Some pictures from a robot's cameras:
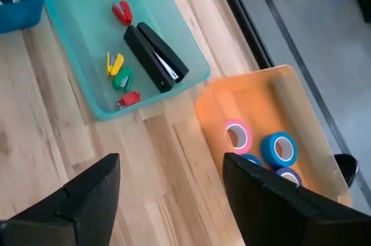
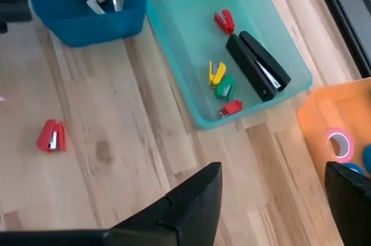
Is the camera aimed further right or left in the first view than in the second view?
right
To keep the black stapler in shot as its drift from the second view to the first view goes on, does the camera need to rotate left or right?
left
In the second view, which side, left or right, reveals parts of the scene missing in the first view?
left
